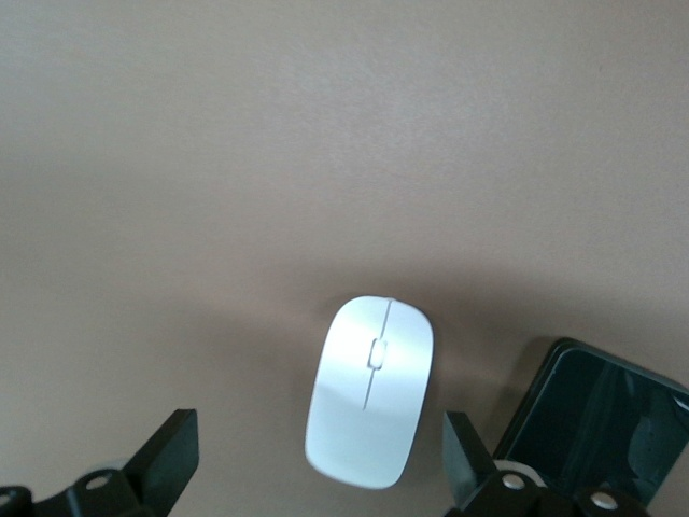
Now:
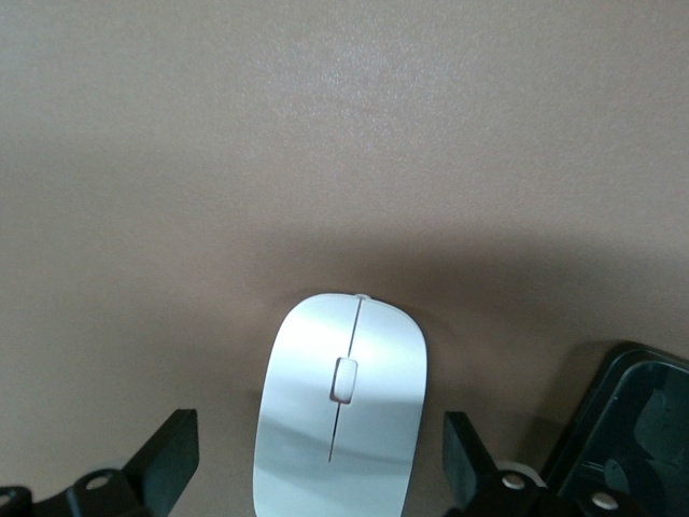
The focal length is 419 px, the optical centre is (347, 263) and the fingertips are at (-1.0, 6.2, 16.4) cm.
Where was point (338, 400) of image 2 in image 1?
[372, 367]
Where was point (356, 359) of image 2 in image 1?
[386, 340]
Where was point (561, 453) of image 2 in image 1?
[520, 413]
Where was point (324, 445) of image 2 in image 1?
[360, 399]
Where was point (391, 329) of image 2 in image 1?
[410, 321]
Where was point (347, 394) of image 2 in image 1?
[379, 363]
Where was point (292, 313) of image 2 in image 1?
[342, 309]
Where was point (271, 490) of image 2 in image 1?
[320, 434]
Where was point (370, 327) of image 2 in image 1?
[396, 319]
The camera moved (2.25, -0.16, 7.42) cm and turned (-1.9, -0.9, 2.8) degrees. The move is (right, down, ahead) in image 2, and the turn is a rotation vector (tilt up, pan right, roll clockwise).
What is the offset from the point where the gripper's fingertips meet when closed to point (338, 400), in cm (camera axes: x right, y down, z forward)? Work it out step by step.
Match in image 1: (372, 367)
Lens distortion: small
Without the rotation = (372, 367) rotated by (1.9, 0.9, -2.8) degrees = (383, 351)
Parallax in y = 351 - 400 = -49 px
Pixels from centre = 351 - 263 = 88 px
Depth = (focal length * move down - pixels from centre * move ahead) / parallax = (419 * (-0.16) - 88 * 7.42) / (-49) = (-67.04 - 652.96) / (-49) = -720 / (-49) = 14.7 cm
Right of the camera = (x - centre x) * depth / focal length = (338 - 347) * 14.7 / 419 = -0.3 cm
Down from the camera = (y - centre y) * depth / focal length = (400 - 263) * 14.7 / 419 = 4.8 cm
Offset = (right, down, depth) - fingertips = (-0.3, 4.8, 14.7) - (-1.0, 6.2, 16.4) = (0.7, -1.4, -1.7) cm
Is that point where the fingertips would close? maybe
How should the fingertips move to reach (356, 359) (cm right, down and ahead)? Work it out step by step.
Match in image 1: (386, 340)
Lens distortion: small
Without the rotation = (386, 340) rotated by (1.9, 0.9, -2.8) degrees = (396, 324)
Parallax in x = 396 - 356 = 40 px
Pixels from centre = 396 - 347 = 49 px
Depth = (focal length * move right - pixels from centre * move ahead) / parallax = (419 * 2.25 - 49 * 7.42) / 40 = (942.75 - 363.58) / 40 = 579.17 / 40 = 14.5 cm
Right of the camera = (x - centre x) * depth / focal length = (356 - 347) * 14.5 / 419 = 0.3 cm
Down from the camera = (y - centre y) * depth / focal length = (359 - 263) * 14.5 / 419 = 3.3 cm
Offset = (right, down, depth) - fingertips = (0.3, 3.3, 14.5) - (-1.0, 6.2, 16.4) = (1.3, -2.9, -1.9) cm
Is that point where the fingertips would close? no
